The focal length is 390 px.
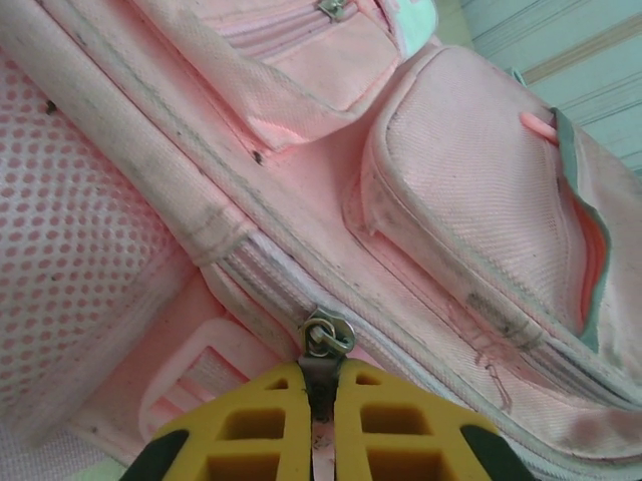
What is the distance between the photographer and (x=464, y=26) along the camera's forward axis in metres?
0.705

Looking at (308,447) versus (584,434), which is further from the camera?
(584,434)

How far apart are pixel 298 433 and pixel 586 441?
0.387 ft

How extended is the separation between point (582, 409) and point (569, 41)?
2.407ft

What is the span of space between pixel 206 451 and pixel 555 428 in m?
0.117

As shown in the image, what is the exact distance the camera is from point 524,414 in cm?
12.0

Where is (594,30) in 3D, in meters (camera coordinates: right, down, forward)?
(0.450, -0.341, 0.633)

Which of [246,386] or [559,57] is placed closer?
[246,386]

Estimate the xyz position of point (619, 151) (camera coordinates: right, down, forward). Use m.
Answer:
(0.490, -0.144, 0.632)

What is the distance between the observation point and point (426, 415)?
0.067 metres

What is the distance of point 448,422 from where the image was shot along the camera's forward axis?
64mm

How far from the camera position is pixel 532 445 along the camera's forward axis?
0.116 meters

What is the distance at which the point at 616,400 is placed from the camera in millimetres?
125

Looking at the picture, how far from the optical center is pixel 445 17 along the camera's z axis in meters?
0.627

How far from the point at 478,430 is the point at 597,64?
786mm

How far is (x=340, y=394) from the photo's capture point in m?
0.074

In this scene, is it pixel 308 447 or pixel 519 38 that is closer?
pixel 308 447

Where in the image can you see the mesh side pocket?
[70, 261]
